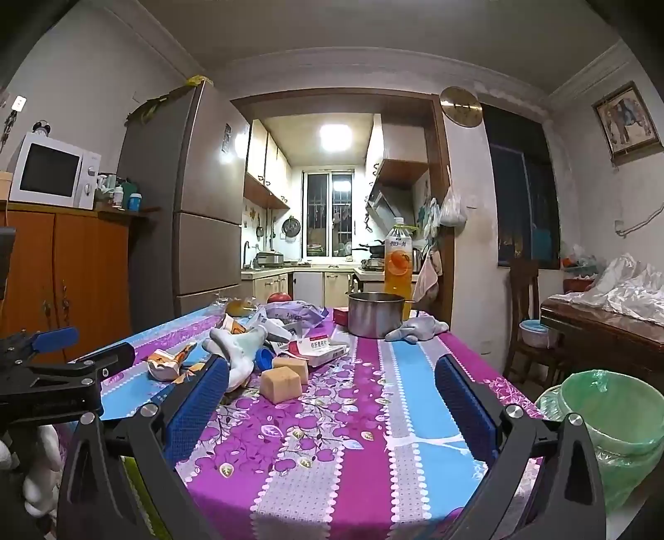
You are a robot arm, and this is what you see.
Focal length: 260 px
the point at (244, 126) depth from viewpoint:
131.7 cm
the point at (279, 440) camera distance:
22.6 cm
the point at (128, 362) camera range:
24.9 cm
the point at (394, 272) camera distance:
72.9 cm
